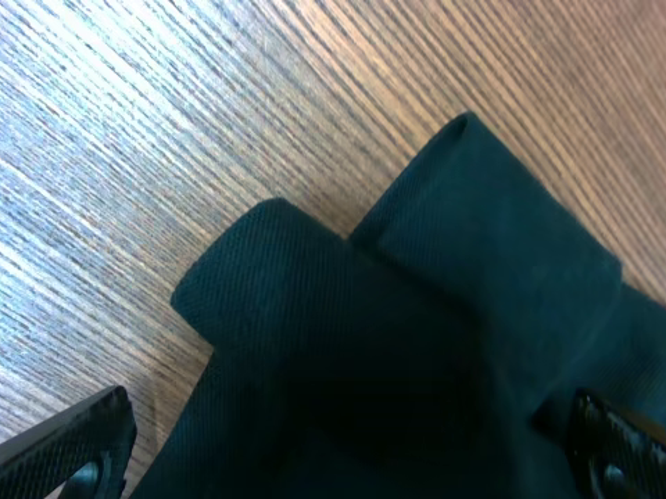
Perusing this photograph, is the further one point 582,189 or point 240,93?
point 582,189

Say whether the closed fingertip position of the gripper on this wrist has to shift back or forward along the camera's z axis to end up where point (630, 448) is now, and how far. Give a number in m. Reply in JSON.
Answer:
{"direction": "back", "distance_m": 0.023}

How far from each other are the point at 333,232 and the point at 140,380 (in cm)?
5.8

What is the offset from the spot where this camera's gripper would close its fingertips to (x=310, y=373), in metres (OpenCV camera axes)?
(-0.009, -0.003, 0.017)

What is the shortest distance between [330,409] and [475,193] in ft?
0.220

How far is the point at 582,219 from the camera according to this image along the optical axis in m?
0.126

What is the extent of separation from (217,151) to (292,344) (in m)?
0.048

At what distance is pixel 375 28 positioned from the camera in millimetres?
108

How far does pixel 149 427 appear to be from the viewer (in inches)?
4.36

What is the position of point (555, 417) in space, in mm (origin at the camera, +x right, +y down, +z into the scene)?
(67, 51, 132)

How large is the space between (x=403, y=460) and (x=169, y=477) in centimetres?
6.0

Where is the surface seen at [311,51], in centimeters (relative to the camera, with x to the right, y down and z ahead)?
(-0.5, -4.7, 10.6)

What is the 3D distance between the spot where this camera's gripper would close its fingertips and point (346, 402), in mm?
22

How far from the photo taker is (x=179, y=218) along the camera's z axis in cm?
10.6

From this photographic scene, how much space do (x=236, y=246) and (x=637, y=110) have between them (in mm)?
119

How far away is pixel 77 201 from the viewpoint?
0.101 m

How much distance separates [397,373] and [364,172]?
0.052 meters

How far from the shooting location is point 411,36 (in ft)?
0.362

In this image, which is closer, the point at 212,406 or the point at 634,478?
the point at 634,478

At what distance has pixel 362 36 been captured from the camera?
0.354 feet

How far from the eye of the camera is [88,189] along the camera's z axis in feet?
0.332

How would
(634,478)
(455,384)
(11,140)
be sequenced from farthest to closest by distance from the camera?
(455,384), (11,140), (634,478)

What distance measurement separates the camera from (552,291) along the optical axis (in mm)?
121

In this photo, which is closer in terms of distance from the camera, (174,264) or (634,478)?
(634,478)

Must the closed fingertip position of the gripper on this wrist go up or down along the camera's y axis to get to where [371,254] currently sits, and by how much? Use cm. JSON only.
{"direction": "up", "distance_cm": 3.3}

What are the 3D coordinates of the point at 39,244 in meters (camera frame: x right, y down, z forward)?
(-0.064, -0.001, 0.101)

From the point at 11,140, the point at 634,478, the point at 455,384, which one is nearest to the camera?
the point at 634,478
